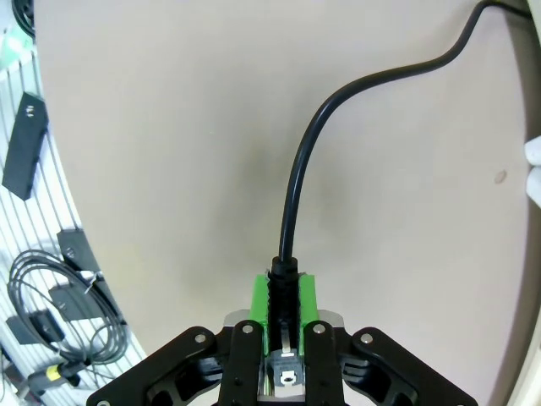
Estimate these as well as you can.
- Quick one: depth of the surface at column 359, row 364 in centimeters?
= 9.0
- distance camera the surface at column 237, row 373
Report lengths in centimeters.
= 7.9
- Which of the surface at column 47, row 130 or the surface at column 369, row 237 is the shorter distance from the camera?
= surface at column 369, row 237
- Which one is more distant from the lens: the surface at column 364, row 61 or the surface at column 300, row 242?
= surface at column 300, row 242
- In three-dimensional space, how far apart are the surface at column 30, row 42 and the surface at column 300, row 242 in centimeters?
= 44.3
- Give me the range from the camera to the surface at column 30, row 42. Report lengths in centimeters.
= 28.4
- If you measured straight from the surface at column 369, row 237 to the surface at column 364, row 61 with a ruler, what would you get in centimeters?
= 13.0
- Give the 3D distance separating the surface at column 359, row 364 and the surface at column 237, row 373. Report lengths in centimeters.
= 4.0
